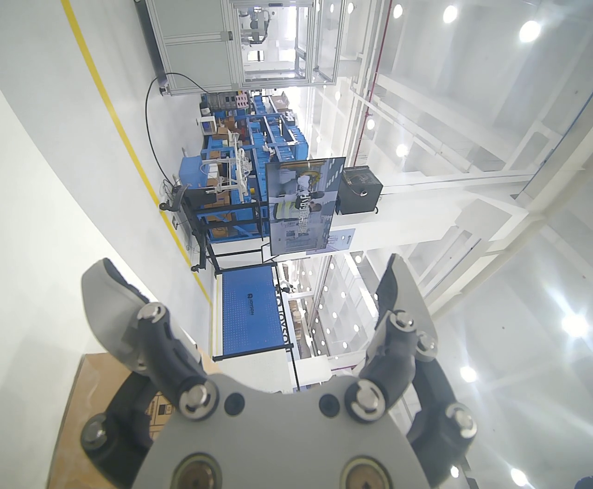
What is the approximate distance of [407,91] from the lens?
443.1 cm

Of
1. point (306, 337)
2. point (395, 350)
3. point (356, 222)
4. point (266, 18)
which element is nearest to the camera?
point (395, 350)

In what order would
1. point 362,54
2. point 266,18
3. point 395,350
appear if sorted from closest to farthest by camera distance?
1. point 395,350
2. point 266,18
3. point 362,54

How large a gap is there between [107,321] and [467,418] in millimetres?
119

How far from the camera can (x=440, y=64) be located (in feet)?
12.746

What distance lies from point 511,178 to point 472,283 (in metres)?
2.314

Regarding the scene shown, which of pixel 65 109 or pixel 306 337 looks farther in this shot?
pixel 306 337

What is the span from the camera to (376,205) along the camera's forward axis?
365.8 cm

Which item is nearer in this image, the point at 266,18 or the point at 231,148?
the point at 266,18

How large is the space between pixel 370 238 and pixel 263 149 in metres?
2.431

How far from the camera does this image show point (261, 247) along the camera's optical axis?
357.1 centimetres

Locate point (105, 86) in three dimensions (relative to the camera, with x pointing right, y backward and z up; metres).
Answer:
(-1.162, -1.346, 1.062)

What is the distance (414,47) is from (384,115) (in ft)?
4.398

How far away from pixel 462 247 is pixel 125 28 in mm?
5758

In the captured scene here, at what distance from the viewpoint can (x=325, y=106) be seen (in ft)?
19.175

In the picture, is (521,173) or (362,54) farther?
(362,54)

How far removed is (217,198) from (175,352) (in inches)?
107.26

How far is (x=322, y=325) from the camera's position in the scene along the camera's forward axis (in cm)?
680.8

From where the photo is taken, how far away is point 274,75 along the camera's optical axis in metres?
2.691

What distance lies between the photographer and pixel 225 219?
2995mm

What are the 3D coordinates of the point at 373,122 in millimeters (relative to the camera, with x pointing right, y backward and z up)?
(2179, -5281, 3056)

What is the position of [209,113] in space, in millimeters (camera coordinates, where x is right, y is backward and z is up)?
(-1537, -4492, 2800)

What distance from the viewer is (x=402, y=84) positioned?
4517 millimetres
